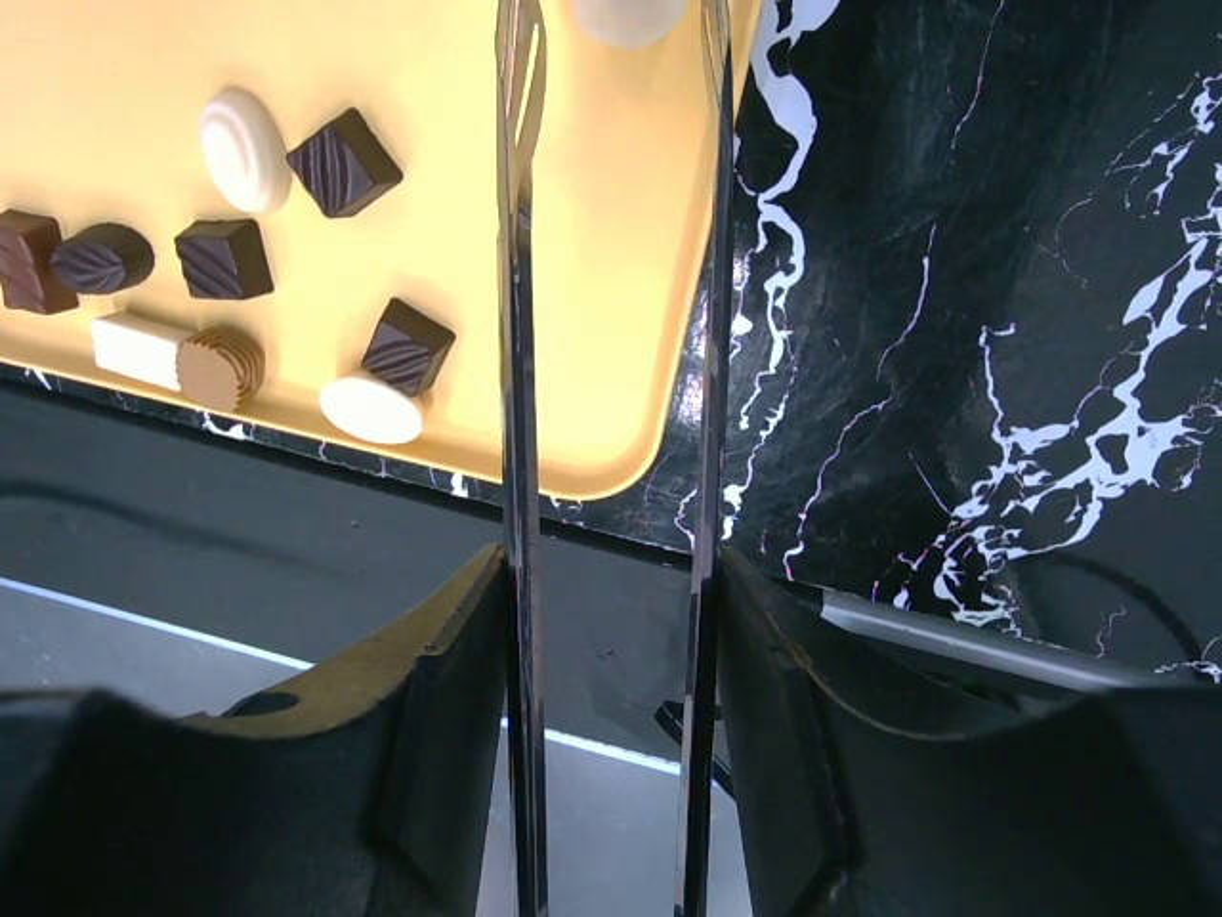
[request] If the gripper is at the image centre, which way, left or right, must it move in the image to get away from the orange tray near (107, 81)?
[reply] right
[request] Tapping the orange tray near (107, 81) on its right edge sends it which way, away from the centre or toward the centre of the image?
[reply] away from the centre
